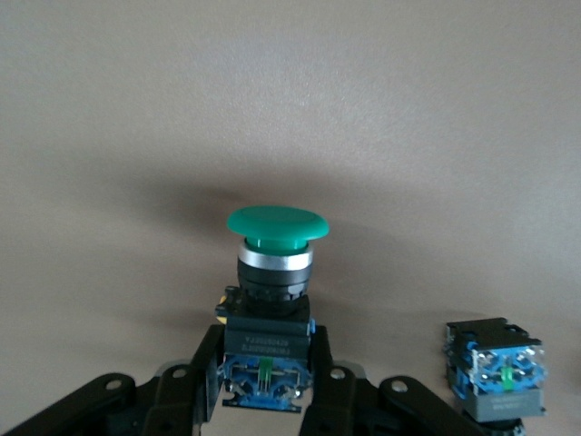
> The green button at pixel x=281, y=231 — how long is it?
roughly 40 millimetres
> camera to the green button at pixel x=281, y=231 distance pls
roughly 135 millimetres
